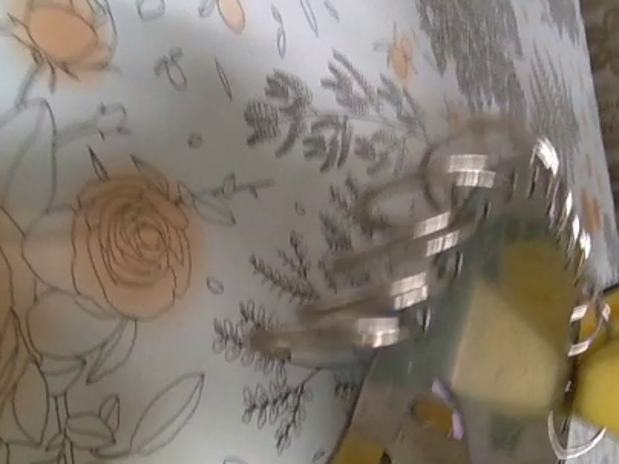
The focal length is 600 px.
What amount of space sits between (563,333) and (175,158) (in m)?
0.096

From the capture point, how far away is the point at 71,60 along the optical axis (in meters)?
0.104

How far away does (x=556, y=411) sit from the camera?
0.144 m

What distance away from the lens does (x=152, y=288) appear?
0.356ft

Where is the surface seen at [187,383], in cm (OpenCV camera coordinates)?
(-2.3, 2.9, 11.1)

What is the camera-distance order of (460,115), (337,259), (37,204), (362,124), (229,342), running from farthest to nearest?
(460,115) → (362,124) → (337,259) → (229,342) → (37,204)

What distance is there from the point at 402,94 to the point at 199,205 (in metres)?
0.115

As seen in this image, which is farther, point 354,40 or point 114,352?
point 354,40

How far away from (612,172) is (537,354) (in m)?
0.546

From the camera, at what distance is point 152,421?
103mm

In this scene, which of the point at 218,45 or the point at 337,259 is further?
the point at 337,259

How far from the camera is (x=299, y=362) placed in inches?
5.51

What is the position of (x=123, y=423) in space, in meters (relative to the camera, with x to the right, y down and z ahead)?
(-0.032, 0.032, 0.098)

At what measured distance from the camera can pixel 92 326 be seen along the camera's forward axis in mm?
97

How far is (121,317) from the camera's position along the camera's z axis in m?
0.102

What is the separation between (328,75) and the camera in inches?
6.88

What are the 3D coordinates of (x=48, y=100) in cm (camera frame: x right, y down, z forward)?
(-4.3, -2.1, 9.8)

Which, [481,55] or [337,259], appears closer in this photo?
[337,259]

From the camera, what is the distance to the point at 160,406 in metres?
0.105

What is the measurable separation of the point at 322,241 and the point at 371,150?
45 millimetres

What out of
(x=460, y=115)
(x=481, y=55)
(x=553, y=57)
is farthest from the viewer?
(x=553, y=57)

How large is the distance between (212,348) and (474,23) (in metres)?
0.240

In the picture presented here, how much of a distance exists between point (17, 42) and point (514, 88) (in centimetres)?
29.6
